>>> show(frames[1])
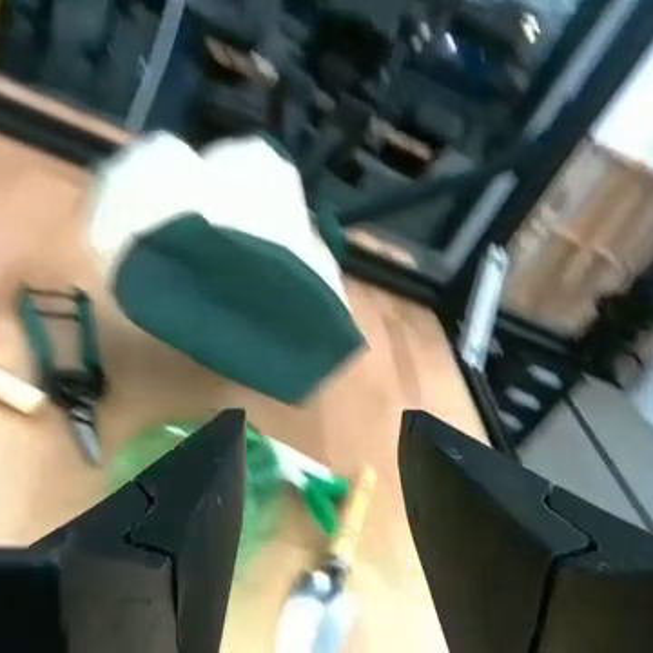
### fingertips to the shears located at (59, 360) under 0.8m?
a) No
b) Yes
b

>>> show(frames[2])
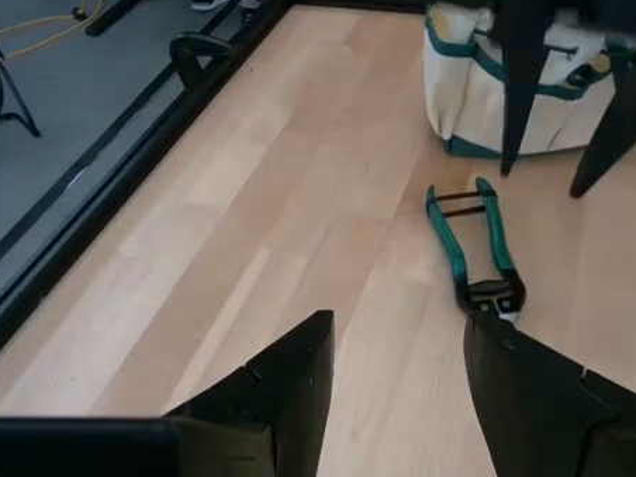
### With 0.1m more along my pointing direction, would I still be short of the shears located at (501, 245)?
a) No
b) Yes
b

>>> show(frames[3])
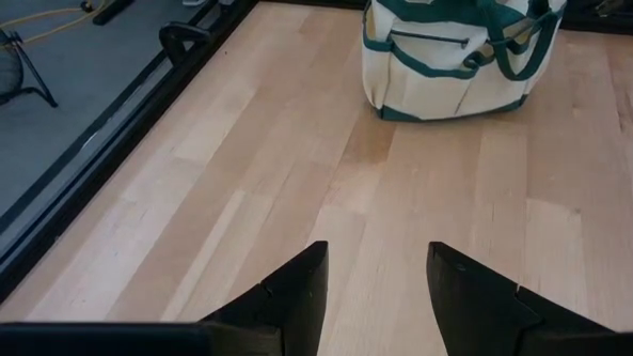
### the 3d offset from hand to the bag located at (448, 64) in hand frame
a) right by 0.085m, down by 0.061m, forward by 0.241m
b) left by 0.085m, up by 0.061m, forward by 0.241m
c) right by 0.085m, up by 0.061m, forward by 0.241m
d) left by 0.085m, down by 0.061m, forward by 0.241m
c

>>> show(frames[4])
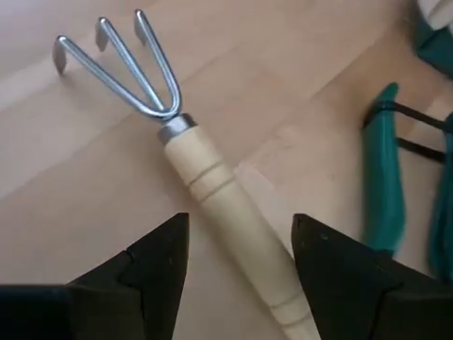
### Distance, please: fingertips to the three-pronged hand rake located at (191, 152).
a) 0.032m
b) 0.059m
a

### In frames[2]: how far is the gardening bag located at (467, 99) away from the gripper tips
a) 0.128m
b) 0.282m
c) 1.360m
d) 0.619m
b

